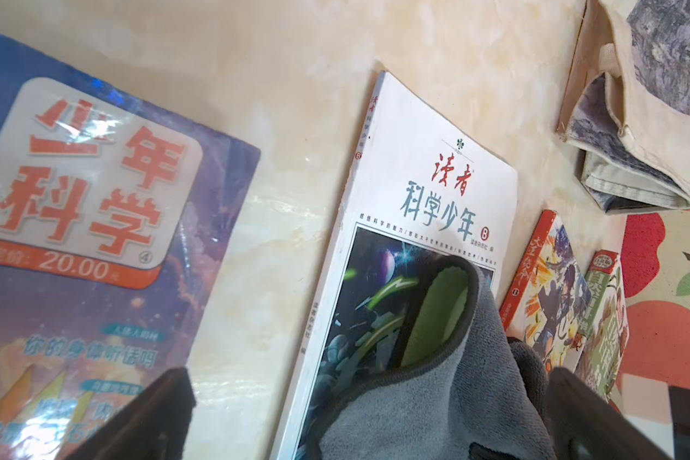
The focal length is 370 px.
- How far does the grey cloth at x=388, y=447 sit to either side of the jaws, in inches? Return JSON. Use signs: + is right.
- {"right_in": 0.4}
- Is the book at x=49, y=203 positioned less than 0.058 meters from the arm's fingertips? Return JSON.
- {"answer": false}
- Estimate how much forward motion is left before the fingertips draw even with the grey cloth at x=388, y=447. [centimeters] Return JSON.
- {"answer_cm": 5.9}
